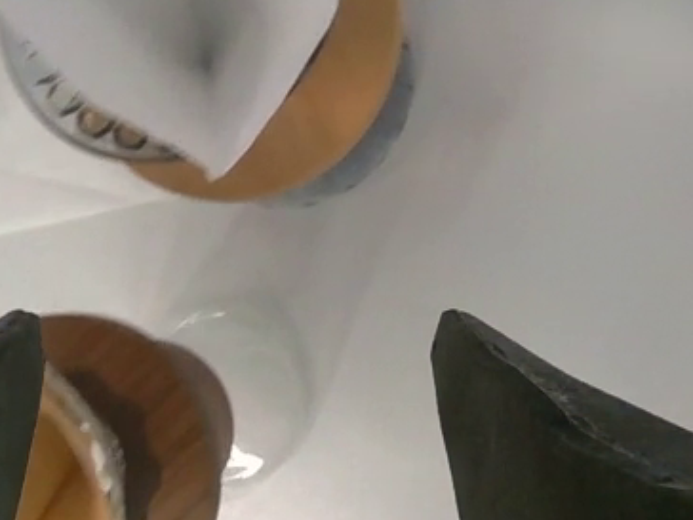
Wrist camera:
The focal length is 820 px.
Determine whether the surface at column 389, row 475 or the surface at column 10, row 490 is closer to the camera.
(a) the surface at column 10, row 490
(b) the surface at column 389, row 475
Answer: (a)
depth from camera for the surface at column 598, row 21
(a) 60.3cm
(b) 21.5cm
(c) 36.0cm
Answer: (c)
In this picture, how far from the camera is the surface at column 585, row 345?
(a) 8.5cm
(b) 73.8cm
(c) 35.9cm
(d) 17.5cm
Answer: (c)
is the surface at column 132, row 389 nearer to camera compared to the surface at column 406, row 115
(a) No
(b) Yes
Answer: (b)
Let me check the distance from the surface at column 389, row 475 to the surface at column 10, row 490.
(a) 26.8cm
(b) 52.5cm
(c) 202.0cm
(d) 103.0cm
Answer: (a)
In this picture, how far from the camera is the surface at column 92, row 58?
(a) 10.9cm
(b) 73.5cm
(c) 20.6cm
(d) 38.9cm
Answer: (c)
